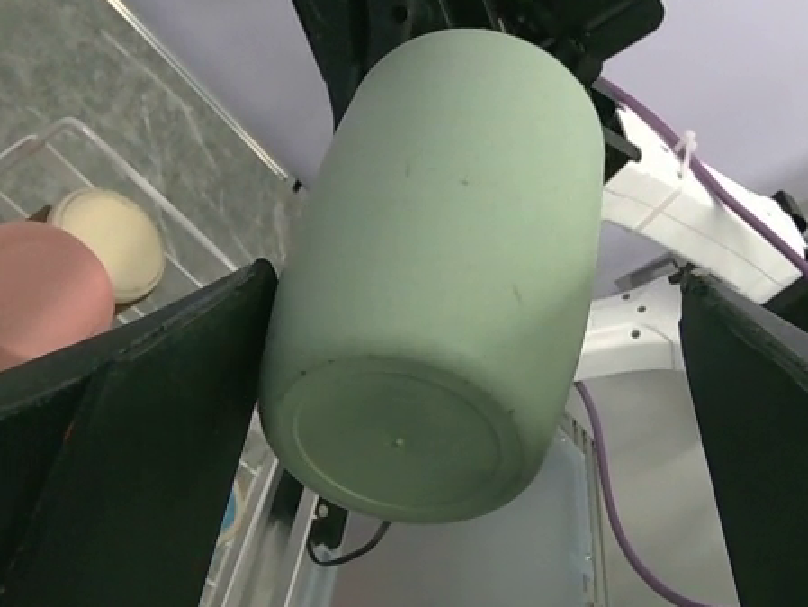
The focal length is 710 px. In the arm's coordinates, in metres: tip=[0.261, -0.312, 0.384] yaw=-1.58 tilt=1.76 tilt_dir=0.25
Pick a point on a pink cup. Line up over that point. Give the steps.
Pink cup: pixel (22, 290)
Going straight down, the gripper lands: left of the picture
Gap right in the picture ≈ -0.044 m (as if seen from straight overhead; perspective puts the point's pixel right of the landing spot)
Gap up in the picture ≈ 0.088 m
Picture right, in the arm's axes = (cos(yaw), sin(yaw)) = (cos(-1.58), sin(-1.58)) = (-0.009, -1.000)
Picture up, in the arm's axes = (-sin(yaw), cos(yaw)) = (1.000, -0.009)
Move = gap right × picture right + gap up × picture up = -0.044 × (-0.009, -1.000) + 0.088 × (1.000, -0.009) = (0.088, 0.043) m
New position = tip + move = (0.261, -0.312) + (0.088, 0.043) = (0.349, -0.269) m
Length of the move = √(0.088² + 0.043²) = 0.098 m
Already lined up (within 0.02 m)? 0.098 ≥ 0.02, so no
